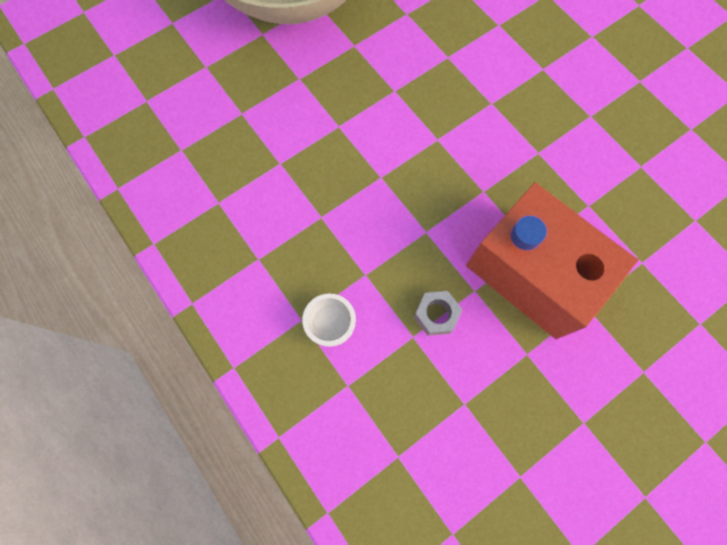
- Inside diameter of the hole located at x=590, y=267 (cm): 1.7 centimeters
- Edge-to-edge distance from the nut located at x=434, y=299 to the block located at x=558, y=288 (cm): 2.6 centimeters
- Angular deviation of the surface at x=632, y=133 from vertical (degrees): 90°
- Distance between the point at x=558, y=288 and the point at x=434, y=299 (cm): 7.4 centimeters
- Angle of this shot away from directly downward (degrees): 17°
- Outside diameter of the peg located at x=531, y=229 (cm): 1.8 centimeters
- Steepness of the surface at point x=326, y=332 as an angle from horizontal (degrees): 1°
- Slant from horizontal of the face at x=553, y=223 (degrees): 0°
